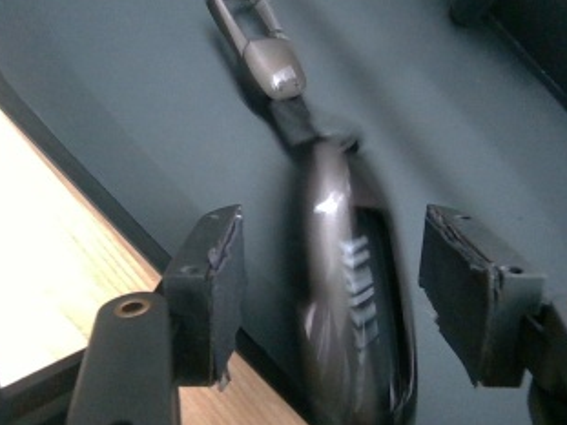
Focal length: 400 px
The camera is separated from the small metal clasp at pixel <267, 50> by 14 cm.
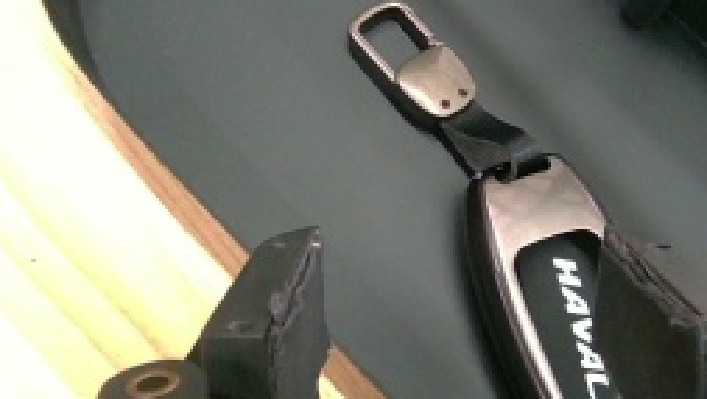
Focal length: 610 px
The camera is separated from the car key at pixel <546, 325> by 15 cm.
